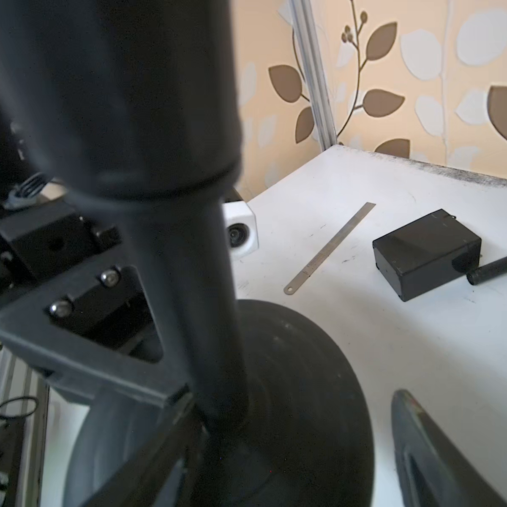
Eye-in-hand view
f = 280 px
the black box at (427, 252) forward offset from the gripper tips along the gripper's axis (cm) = 23
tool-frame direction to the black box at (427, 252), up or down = down
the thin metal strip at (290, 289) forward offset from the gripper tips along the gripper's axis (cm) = 28
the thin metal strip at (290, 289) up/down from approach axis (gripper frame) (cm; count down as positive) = +15
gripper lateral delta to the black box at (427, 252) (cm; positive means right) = +15
